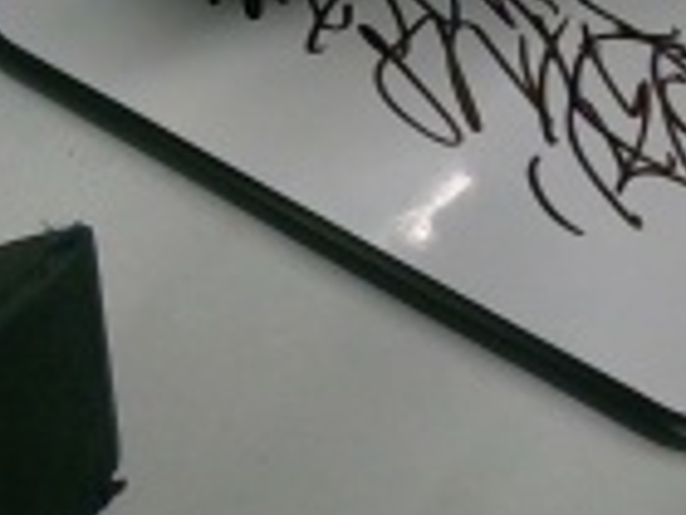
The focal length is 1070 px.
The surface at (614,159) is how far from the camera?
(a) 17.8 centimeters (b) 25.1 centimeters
a
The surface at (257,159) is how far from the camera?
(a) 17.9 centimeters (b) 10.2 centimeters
a
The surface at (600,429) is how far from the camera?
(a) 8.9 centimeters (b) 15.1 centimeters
b
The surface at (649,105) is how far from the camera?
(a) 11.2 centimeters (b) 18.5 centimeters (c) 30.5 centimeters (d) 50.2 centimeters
b
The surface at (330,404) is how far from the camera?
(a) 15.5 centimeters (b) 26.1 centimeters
a
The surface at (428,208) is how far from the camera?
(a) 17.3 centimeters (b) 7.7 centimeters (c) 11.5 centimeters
a
